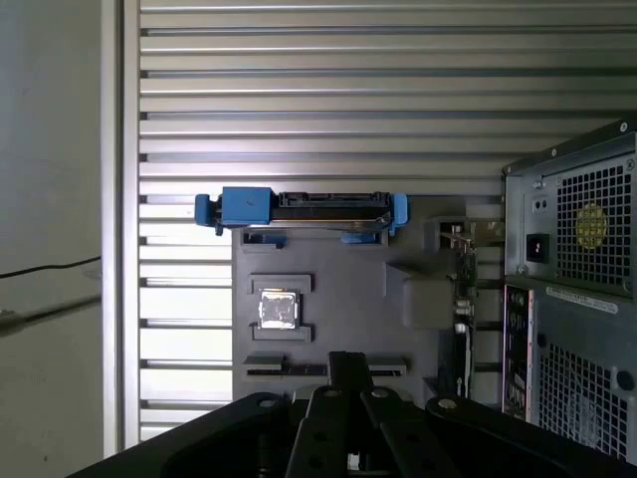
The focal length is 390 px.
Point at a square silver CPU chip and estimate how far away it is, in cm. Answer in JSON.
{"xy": [280, 304], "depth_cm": 35.3}
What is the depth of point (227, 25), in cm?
37.1
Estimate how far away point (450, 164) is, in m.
0.37
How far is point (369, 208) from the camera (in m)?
0.21
